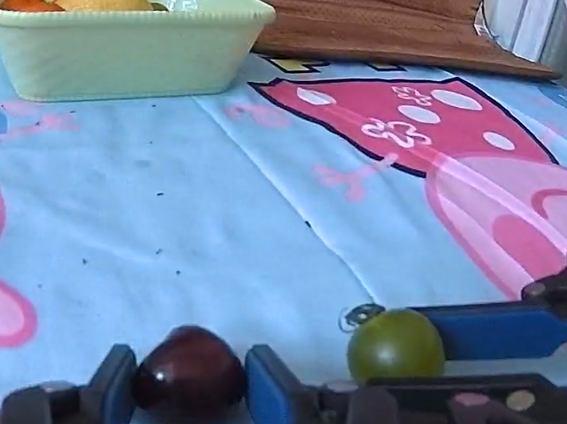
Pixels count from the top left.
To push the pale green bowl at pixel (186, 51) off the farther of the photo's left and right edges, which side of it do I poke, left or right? left
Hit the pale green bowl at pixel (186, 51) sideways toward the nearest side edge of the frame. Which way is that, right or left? left
